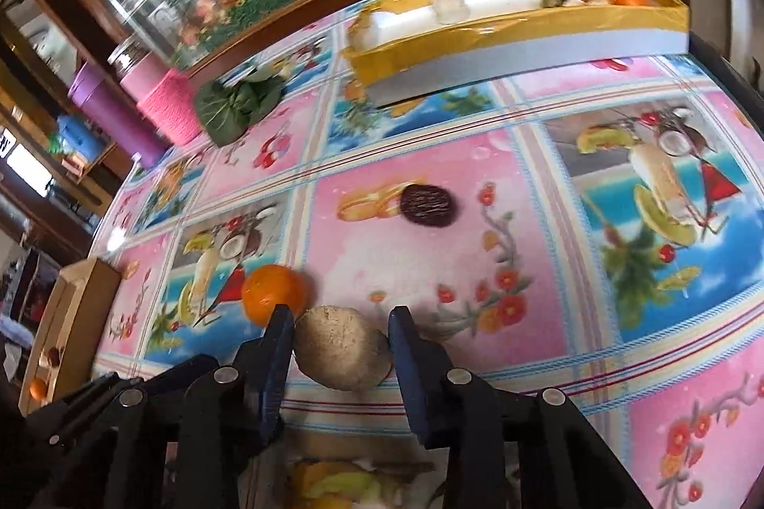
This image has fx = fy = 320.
- How long is it, the dark brown wrinkled dried date, in mm?
- 27 mm
- the dark brown wrinkled dried date, width
(Unit: mm)
- 19 mm
- How far is the orange fruit @ [271, 285] to the dark brown wrinkled dried date @ [426, 204], in mm?
- 81 mm
- i need the depth for the orange fruit @ [271, 285]
(Unit: mm)
- 149 mm
